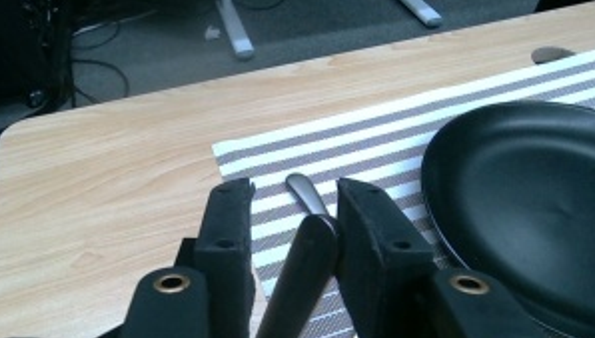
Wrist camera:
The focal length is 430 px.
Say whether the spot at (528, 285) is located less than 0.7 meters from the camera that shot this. Yep
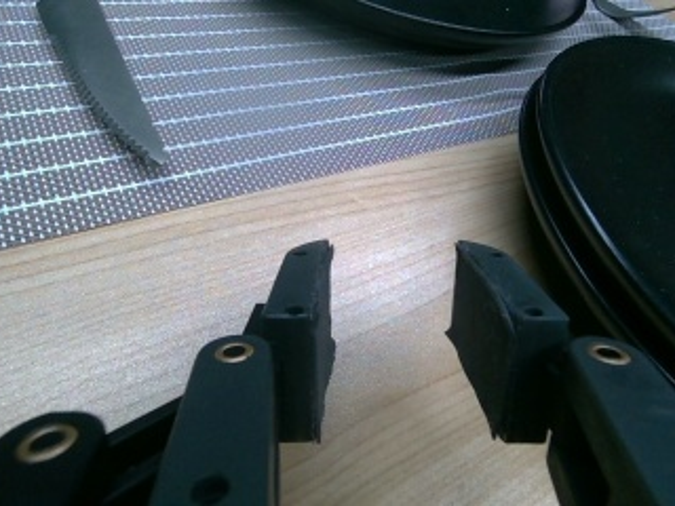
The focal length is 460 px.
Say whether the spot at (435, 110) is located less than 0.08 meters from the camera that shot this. Nope
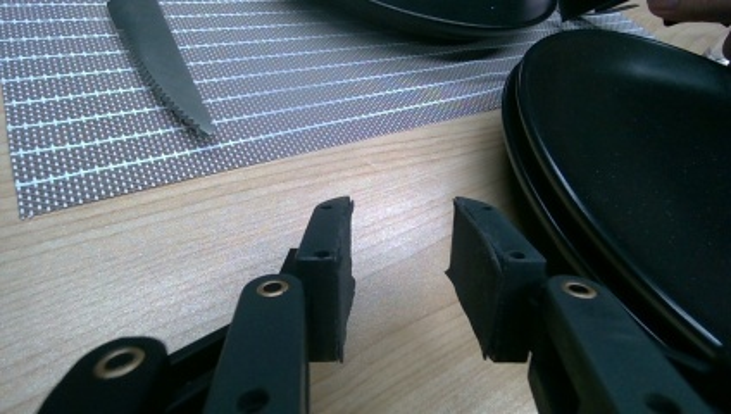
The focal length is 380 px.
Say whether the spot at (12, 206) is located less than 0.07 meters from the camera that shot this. Nope
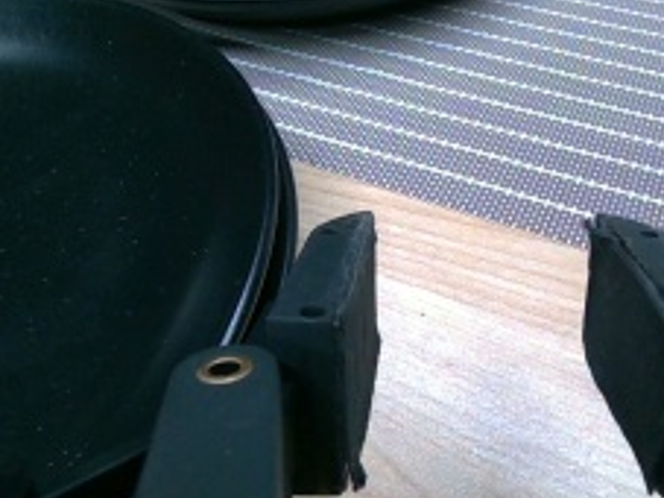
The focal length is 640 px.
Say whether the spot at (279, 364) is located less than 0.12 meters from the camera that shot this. Yep
